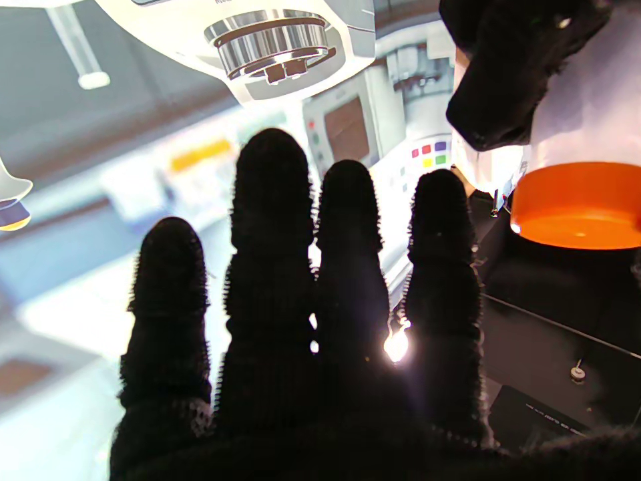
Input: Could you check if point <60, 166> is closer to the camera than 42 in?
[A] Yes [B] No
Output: A
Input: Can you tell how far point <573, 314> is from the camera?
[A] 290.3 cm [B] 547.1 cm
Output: A
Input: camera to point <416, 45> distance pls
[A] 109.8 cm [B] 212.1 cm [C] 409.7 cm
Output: A
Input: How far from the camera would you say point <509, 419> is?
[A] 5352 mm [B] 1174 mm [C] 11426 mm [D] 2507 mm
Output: D
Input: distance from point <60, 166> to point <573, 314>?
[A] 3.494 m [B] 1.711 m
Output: A
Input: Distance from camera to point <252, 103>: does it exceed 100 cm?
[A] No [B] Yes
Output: A
